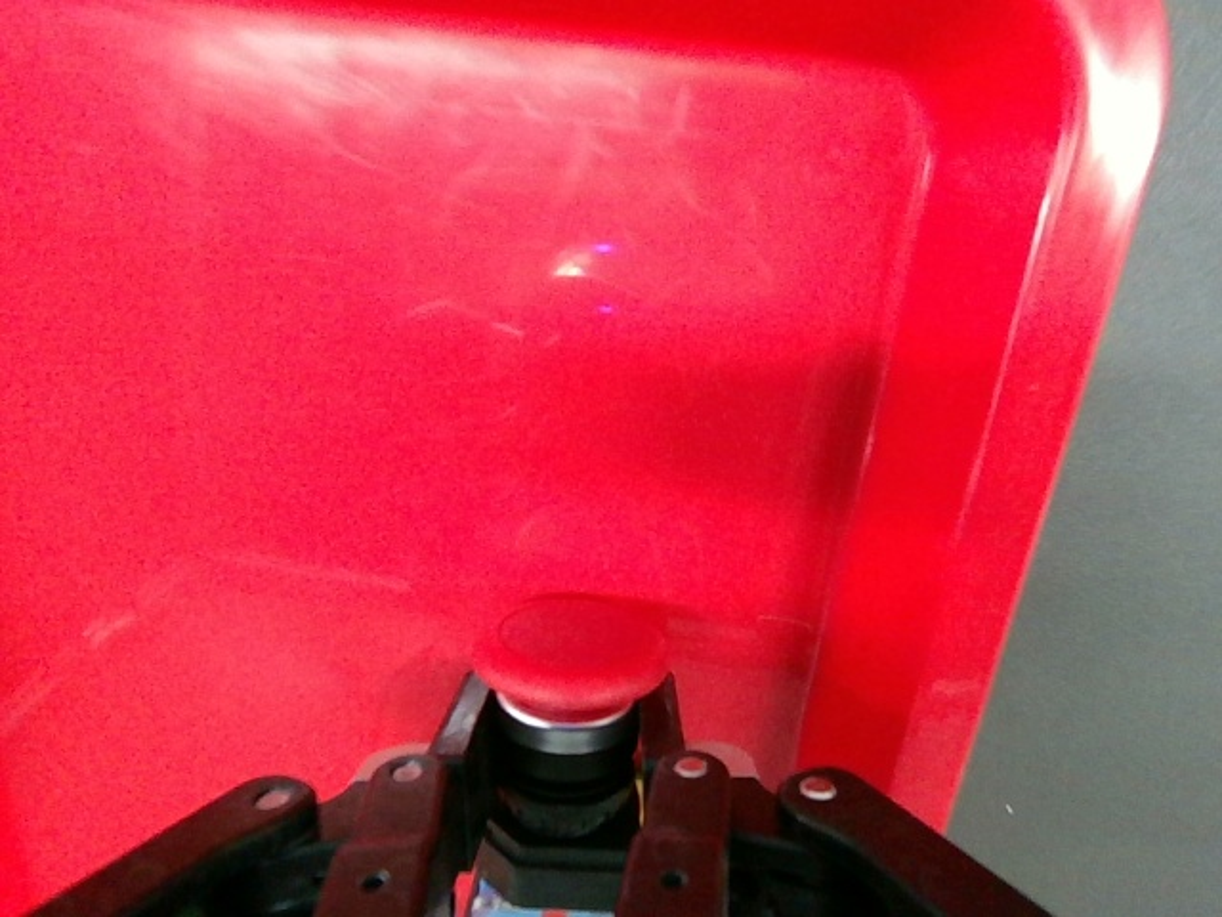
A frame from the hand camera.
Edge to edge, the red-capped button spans 36 millimeters.
